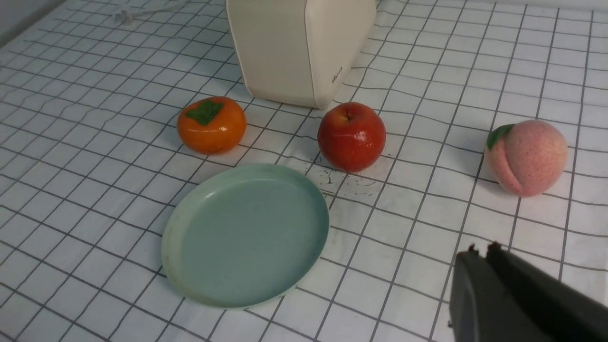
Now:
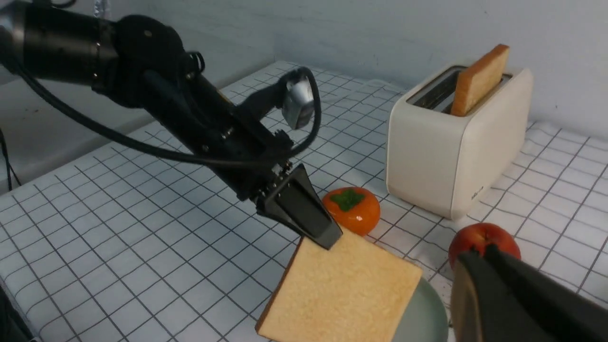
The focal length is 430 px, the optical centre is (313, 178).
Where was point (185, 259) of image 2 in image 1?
[39, 221]
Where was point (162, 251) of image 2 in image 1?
[9, 221]
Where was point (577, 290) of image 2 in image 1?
[442, 146]
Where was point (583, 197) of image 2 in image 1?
[438, 57]
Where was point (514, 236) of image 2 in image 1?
[379, 110]
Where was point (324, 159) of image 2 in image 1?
[178, 75]
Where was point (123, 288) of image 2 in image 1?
out of view
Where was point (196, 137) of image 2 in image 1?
moved
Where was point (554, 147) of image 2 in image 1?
[407, 13]
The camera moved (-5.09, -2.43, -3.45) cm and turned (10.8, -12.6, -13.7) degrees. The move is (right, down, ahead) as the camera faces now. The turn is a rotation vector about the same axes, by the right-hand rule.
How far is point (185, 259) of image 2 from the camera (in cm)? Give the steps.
Match in image 1: (39, 221)
Lens distortion: small
With the camera's turn undone = (39, 221) rotated by (-10.8, 12.6, 13.7) degrees = (141, 245)
Disparity in x = 141 - 185 = -44 px
Pixels from centre = 141 - 313 = -172 px
Depth = (focal length × move right - pixels from centre × move ahead) / disparity = (430 × (-5.09) - (-172) × (-3.45)) / (-44) = (-2188.7 - 593.4) / (-44) = -2782.1 / (-44) = 63.2 cm
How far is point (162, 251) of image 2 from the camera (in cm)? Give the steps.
Match in image 1: (9, 221)
Lens distortion: small
With the camera's turn undone = (9, 221) rotated by (-10.8, 12.6, 13.7) degrees = (118, 238)
Disparity in x = 118 - 162 = -44 px
Pixels from centre = 118 - 313 = -195 px
Depth = (focal length × move right - pixels from centre × move ahead) / disparity = (430 × (-5.09) - (-195) × (-3.45)) / (-44) = (-2188.7 - 672.75) / (-44) = -2861.45 / (-44) = 65.0 cm
